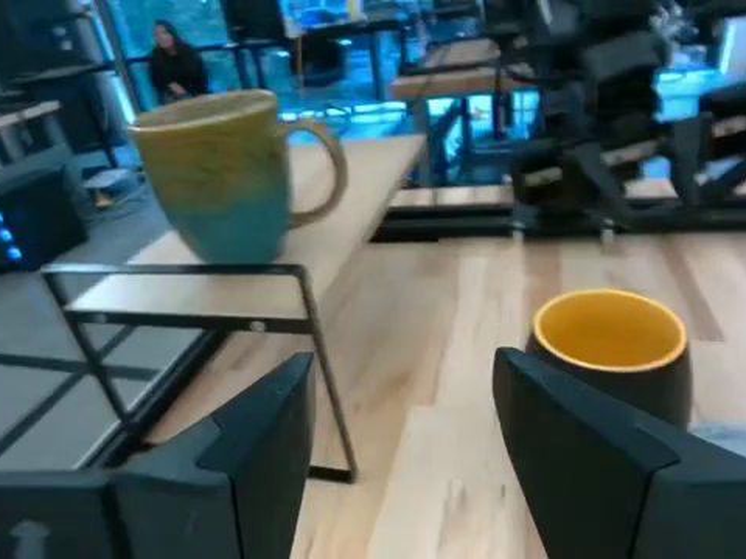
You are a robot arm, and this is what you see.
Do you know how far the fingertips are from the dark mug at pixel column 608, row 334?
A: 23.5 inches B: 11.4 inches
B: 11.4 inches
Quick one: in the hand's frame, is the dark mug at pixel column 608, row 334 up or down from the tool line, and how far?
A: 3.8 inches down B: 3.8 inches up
A: 3.8 inches down
